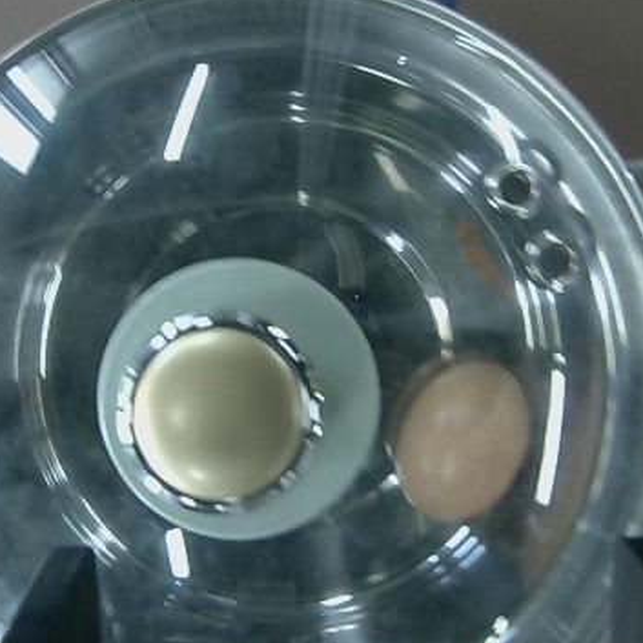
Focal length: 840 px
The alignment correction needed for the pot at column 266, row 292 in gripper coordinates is 1.7 cm to the left and 4.3 cm up.
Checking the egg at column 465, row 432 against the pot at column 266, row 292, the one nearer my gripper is the pot.
